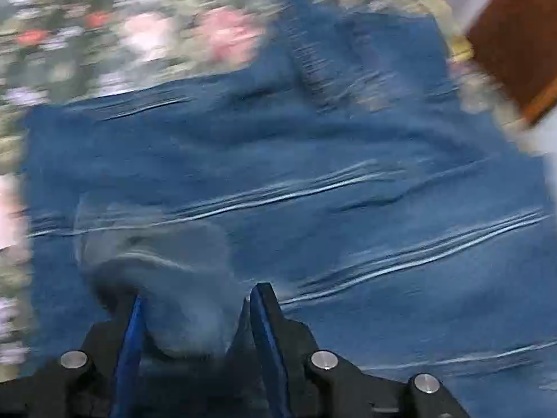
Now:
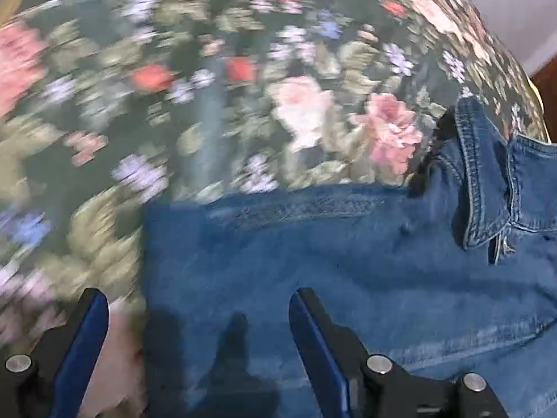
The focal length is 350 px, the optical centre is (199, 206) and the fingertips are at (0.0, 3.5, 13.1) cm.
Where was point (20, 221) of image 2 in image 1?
out of view
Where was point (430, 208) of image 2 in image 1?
[255, 76]
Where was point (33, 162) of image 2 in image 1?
out of view
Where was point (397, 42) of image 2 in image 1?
out of view
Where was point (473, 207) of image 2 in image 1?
[304, 68]
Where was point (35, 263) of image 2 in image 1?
out of view
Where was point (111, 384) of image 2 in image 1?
out of view
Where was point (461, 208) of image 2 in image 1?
[297, 73]
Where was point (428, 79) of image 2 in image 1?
out of view
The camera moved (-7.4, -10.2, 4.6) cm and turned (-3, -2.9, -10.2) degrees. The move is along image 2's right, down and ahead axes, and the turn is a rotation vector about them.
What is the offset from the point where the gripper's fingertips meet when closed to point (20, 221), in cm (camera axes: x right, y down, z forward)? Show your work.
Match in image 1: out of view, so can't triangulate
Depth ≈ 14.7 cm
Right of the camera ≈ -8.3 cm
Down from the camera ≈ 0.7 cm
From the fingertips = (right, down, depth) − fingertips = (-8.3, 0.7, 14.7) − (0.0, 3.5, 13.1) = (-8.3, -2.8, 1.6) cm
Between the fingers? no
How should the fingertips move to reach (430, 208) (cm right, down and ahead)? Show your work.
Match in image 1: (255, 76)
Lens distortion: too large to triangulate
Depth ≈ 19.0 cm
Right of the camera ≈ 14.9 cm
Down from the camera ≈ 0.2 cm
From the fingertips = (right, down, depth) − fingertips = (14.9, 0.2, 19.0) − (0.0, 3.5, 13.1) = (14.9, -3.3, 5.9) cm
Between the fingers? no
